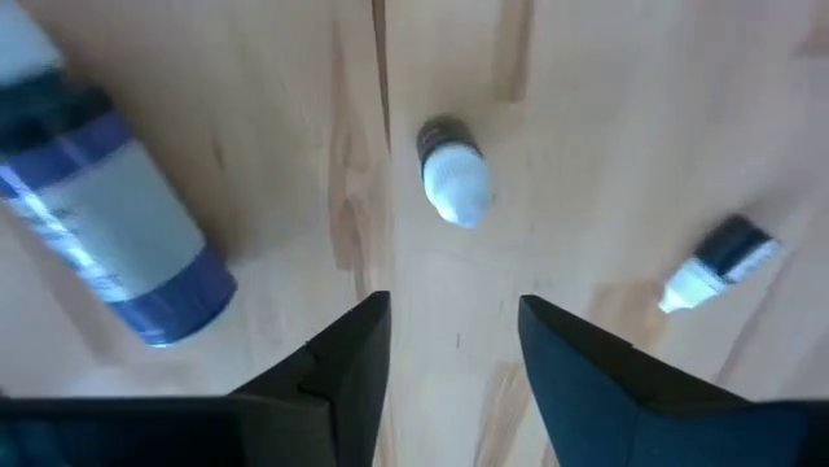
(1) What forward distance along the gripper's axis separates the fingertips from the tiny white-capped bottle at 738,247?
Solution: ~6.8 cm.
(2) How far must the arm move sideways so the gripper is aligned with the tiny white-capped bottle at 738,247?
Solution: 12.6 cm to the right.
